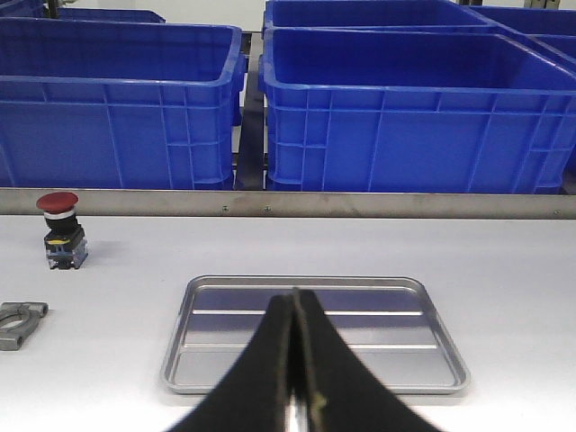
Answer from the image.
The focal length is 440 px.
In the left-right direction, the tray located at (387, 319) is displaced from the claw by 90 mm right.
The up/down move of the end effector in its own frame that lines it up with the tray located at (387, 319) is 173 mm down.
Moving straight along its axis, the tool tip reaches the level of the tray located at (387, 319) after 253 mm.
